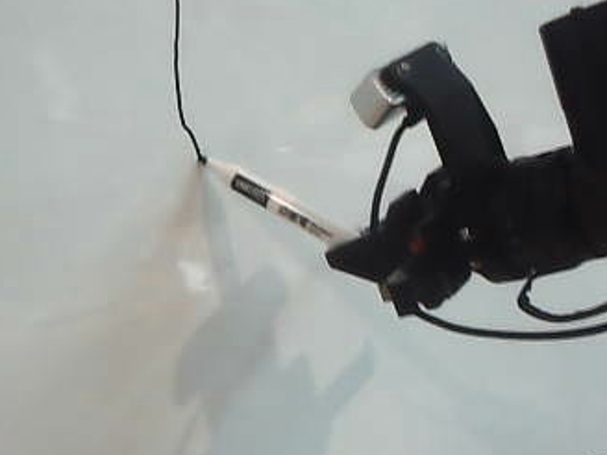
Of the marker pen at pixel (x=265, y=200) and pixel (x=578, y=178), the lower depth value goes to pixel (x=578, y=178).
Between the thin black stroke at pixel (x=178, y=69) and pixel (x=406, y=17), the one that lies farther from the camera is pixel (x=406, y=17).
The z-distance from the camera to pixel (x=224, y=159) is 0.549 m.
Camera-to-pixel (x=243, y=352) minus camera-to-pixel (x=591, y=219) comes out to 0.189 m.
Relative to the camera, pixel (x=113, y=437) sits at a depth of 0.543 m.
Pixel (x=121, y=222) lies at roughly 0.521 m from the camera.
